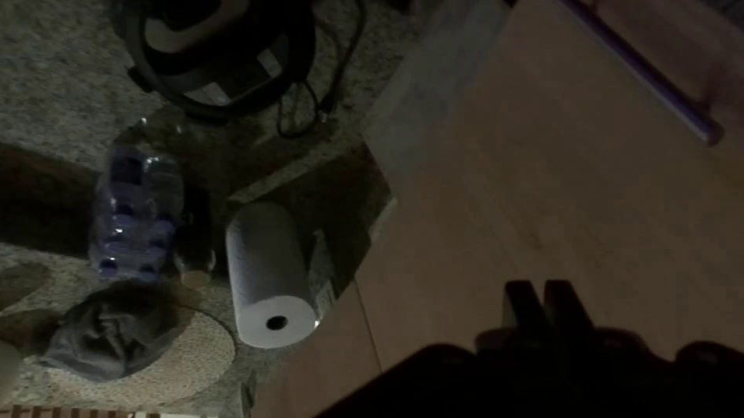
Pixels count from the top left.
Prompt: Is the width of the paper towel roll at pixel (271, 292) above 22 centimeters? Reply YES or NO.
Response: NO

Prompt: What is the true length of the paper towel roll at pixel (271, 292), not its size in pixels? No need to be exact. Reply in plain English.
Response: A ruler laid along the paper towel roll at pixel (271, 292) would read about 31 centimeters.

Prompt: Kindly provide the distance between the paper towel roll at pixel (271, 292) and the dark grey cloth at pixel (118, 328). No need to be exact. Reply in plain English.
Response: The vector from the paper towel roll at pixel (271, 292) to the dark grey cloth at pixel (118, 328) has a length of 32 centimeters.

